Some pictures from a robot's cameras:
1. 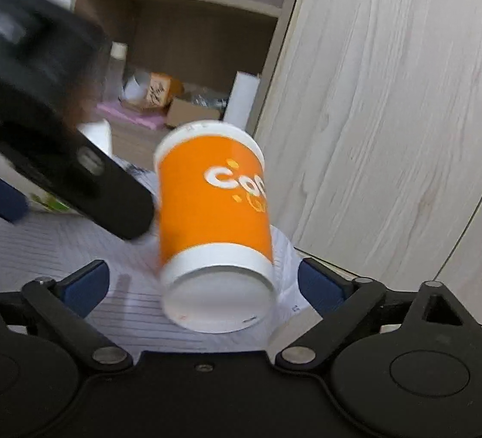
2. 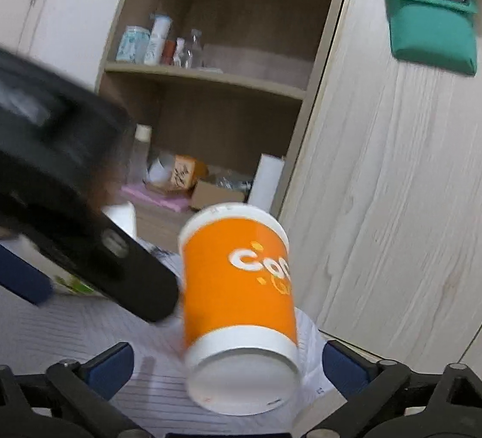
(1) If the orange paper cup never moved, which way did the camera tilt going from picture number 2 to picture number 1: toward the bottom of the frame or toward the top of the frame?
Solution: toward the bottom of the frame
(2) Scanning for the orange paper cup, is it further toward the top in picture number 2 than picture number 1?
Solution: no
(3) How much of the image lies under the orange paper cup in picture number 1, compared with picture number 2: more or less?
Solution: more
